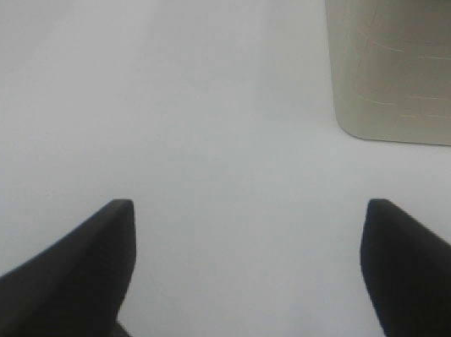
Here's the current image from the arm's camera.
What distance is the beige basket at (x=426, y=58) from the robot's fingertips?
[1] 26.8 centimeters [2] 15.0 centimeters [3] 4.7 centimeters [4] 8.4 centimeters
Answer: 1
